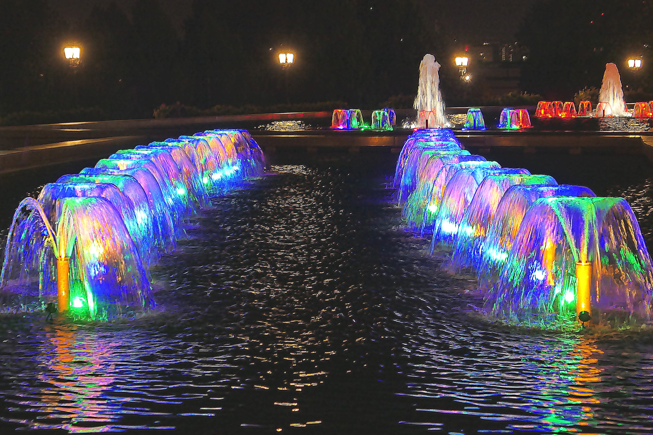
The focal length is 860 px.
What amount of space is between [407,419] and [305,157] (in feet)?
65.5

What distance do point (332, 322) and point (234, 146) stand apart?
13975mm

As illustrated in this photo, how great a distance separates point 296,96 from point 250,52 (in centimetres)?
582

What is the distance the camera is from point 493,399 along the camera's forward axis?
629 centimetres

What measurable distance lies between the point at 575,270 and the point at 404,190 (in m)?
8.60

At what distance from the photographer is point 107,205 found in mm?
9731

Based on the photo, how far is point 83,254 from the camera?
30.6 ft

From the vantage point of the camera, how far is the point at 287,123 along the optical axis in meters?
42.5

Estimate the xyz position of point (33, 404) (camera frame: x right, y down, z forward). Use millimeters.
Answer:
(-2136, 1369, 6300)

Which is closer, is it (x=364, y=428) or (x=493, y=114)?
(x=364, y=428)

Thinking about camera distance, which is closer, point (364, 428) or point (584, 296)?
point (364, 428)

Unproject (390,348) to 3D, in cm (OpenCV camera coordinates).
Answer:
(56, 114, 752)

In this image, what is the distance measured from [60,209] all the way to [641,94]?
58308 mm

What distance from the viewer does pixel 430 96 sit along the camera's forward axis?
135 feet

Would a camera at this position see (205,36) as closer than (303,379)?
No

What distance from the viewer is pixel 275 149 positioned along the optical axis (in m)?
27.6

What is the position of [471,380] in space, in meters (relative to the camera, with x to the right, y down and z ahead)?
(1.12, 1.26, 6.70)

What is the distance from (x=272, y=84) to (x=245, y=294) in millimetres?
62647

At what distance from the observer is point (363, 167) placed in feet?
73.2

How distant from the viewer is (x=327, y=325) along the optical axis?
26.8ft

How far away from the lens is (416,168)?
1722 cm

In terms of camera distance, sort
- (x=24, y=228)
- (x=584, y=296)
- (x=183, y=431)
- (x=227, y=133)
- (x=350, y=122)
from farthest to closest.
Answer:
1. (x=350, y=122)
2. (x=227, y=133)
3. (x=24, y=228)
4. (x=584, y=296)
5. (x=183, y=431)

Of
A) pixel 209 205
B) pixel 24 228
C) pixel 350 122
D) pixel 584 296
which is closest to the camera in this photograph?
pixel 584 296
